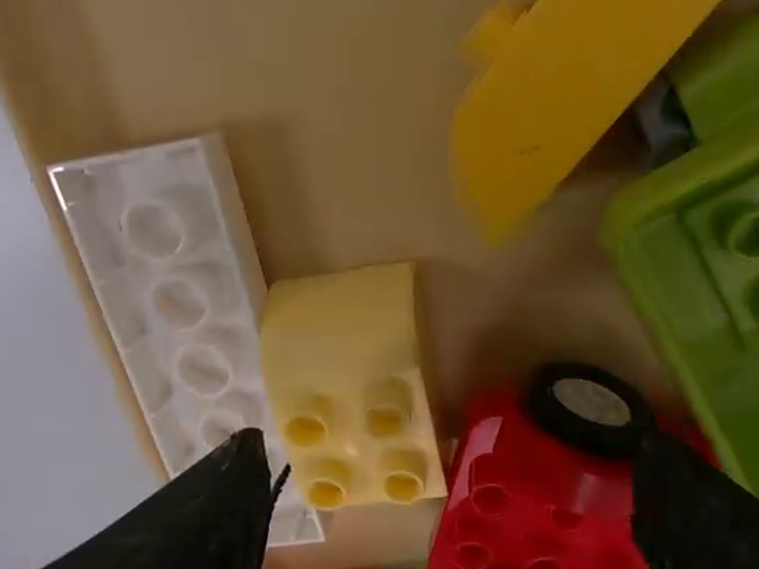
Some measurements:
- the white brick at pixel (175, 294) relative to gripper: 5.8 centimeters to the left / 1.2 centimeters up / 3.5 centimeters forward.
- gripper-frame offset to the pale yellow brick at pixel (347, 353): 2.0 centimeters to the left / 0.4 centimeters up / 2.4 centimeters forward.
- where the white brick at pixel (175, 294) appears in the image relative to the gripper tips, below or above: Above.
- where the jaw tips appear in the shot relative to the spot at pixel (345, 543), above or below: Above.
